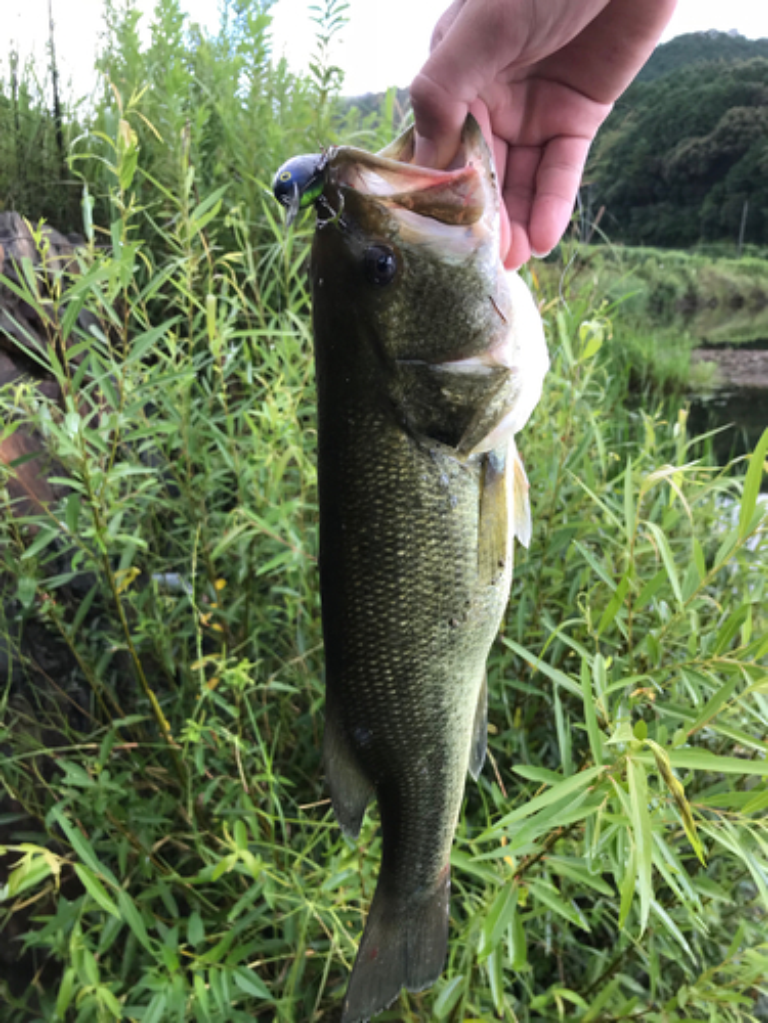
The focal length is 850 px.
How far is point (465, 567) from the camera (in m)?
0.44
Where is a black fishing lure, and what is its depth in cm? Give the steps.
Location: (300, 183)
Edge pixels: (287, 221), (326, 152)
Size in pixels = √((326 - 287)² + (221 - 152)²) = 79 px
True size ≈ 3.9 cm
Depth = focal length · true size / size in pixels = 850 · 3.9 / 79 = 42.0 cm
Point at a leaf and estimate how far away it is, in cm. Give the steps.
Location: (642, 833)
Edge pixels: (631, 758), (644, 929)
Size in pixels = √((644 - 631)² + (929 - 758)²) = 171 px
True size ≈ 7.4 cm
Depth = focal length · true size / size in pixels = 850 · 7.4 / 171 = 36.8 cm
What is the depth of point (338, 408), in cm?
43.0
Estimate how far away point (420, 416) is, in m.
0.43
